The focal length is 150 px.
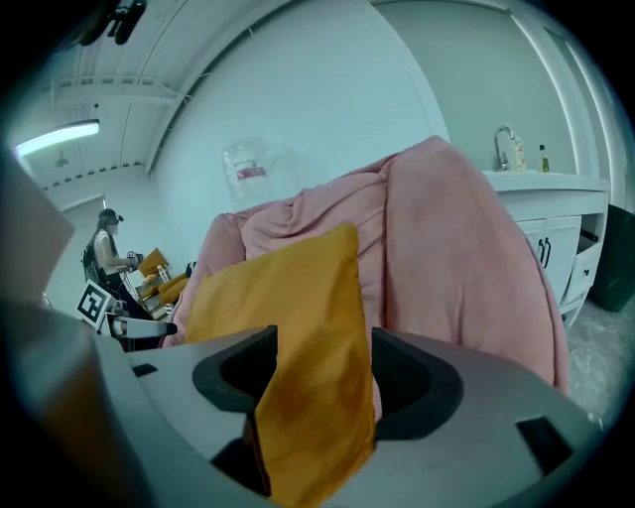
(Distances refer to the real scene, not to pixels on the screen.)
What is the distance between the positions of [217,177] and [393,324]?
5.726 ft

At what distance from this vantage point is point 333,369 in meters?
0.121

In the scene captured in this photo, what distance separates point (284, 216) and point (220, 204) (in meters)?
1.450

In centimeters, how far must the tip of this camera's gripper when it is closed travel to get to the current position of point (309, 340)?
4.2

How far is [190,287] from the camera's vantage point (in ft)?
1.015

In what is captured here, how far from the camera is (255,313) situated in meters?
0.171

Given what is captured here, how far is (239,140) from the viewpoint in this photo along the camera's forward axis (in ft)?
2.266

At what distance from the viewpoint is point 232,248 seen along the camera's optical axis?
14.94 inches

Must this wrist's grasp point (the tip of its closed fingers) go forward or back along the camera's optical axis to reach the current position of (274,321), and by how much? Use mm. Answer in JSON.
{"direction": "forward", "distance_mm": 51}

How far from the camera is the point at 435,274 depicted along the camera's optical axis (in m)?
0.133

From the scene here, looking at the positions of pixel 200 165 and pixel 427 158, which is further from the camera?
pixel 200 165

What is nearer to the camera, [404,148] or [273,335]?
[273,335]

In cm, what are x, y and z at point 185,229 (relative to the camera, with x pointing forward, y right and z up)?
(182.7, -210.3, 39.6)

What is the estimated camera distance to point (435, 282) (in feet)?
0.433

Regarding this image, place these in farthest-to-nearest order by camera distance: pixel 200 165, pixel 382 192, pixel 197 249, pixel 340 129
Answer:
pixel 197 249, pixel 200 165, pixel 340 129, pixel 382 192

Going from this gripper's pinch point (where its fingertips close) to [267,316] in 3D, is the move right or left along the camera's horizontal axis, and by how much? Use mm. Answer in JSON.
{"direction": "left", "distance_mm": 56}

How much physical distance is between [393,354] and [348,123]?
3.405 feet

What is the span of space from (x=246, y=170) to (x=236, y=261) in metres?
0.628

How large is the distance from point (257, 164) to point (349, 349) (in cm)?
96.5

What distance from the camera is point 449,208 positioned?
0.418ft

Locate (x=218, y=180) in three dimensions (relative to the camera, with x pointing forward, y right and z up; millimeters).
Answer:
(1212, -1004, 741)

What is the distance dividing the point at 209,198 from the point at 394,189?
182.6 centimetres

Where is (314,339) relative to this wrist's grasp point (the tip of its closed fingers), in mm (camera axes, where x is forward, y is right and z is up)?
(28, 0, -30)

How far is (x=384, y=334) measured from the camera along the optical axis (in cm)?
7.6

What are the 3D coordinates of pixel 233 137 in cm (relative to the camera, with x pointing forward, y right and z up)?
(98.1, -75.2, 101.9)

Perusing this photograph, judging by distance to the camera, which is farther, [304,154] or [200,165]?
[200,165]

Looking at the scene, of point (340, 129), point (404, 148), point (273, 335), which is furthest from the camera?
point (340, 129)
